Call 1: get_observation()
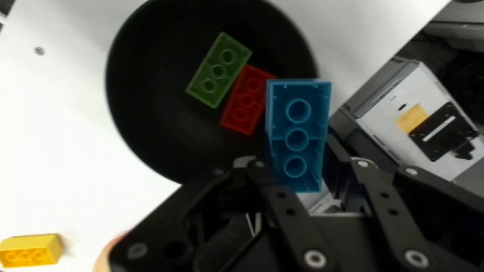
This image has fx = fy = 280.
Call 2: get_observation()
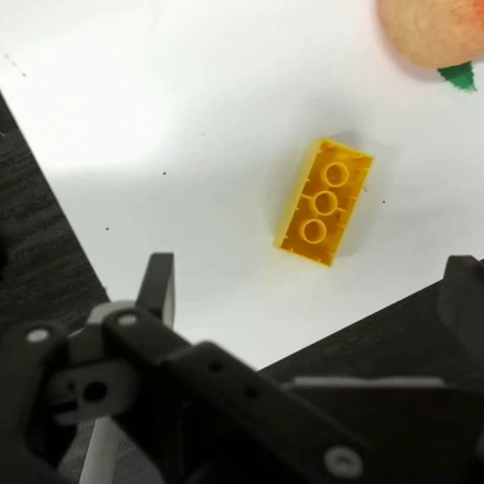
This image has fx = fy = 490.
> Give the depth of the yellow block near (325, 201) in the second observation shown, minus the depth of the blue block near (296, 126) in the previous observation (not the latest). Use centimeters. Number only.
12.1
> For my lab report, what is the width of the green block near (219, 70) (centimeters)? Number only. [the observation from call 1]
3.4
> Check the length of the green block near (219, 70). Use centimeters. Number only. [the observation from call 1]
6.5
